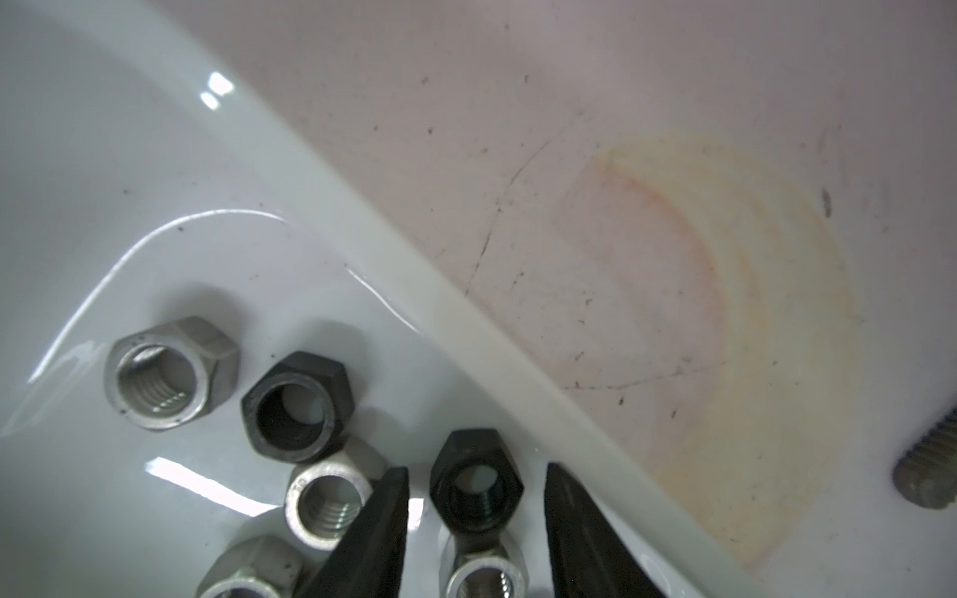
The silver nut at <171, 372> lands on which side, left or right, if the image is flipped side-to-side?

right

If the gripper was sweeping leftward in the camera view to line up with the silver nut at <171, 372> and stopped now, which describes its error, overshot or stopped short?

stopped short

